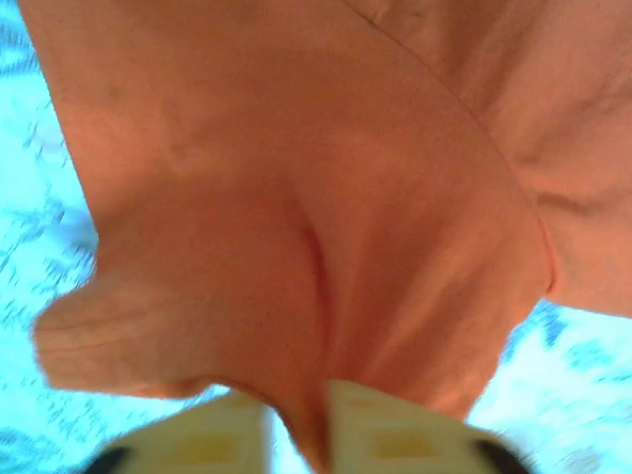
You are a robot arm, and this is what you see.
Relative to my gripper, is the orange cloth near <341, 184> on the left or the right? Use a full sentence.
The orange cloth near <341, 184> lies to the gripper's right.
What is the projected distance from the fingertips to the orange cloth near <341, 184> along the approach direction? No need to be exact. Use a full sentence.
Projected onto the approach axis, the distance from the fingertips to the orange cloth near <341, 184> comes to 77 mm.
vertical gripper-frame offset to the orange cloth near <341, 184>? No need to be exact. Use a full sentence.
In end-effector coordinates, the vertical delta from the gripper's pointing axis to the orange cloth near <341, 184> is 26 mm up.
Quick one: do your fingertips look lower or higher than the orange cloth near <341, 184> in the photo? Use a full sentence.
The fingertips are lower in the photo.
